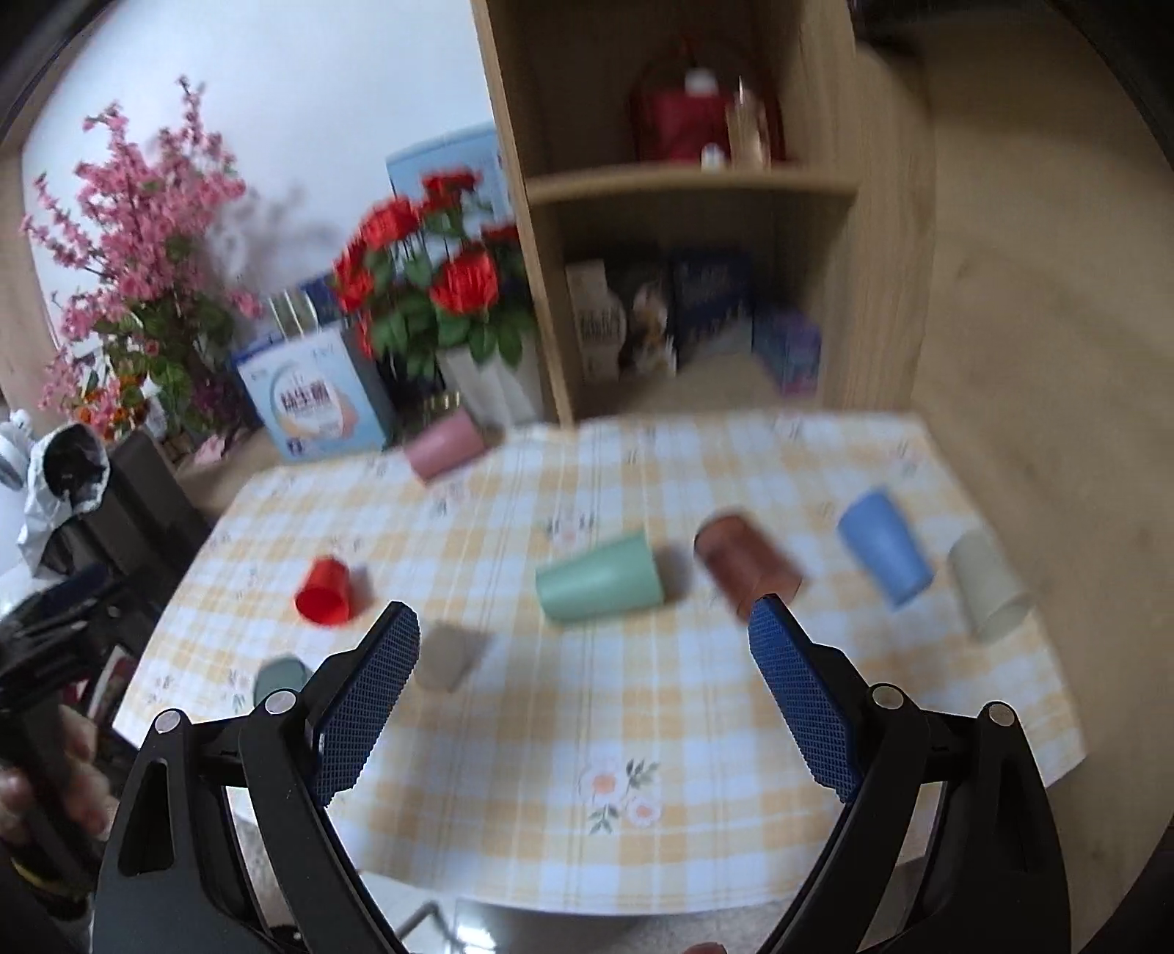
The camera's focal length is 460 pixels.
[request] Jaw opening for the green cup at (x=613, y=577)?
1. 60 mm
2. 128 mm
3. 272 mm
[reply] 1. 60 mm
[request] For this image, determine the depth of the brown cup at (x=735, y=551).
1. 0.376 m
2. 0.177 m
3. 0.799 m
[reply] 1. 0.376 m
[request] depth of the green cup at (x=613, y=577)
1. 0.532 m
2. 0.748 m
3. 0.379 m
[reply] 3. 0.379 m
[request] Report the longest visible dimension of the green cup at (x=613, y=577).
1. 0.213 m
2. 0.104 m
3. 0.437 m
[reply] 2. 0.104 m
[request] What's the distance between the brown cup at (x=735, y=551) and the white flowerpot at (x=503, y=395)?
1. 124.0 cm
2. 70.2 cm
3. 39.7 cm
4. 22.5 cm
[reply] 3. 39.7 cm
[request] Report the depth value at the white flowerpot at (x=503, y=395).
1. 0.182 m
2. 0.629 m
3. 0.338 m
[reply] 2. 0.629 m
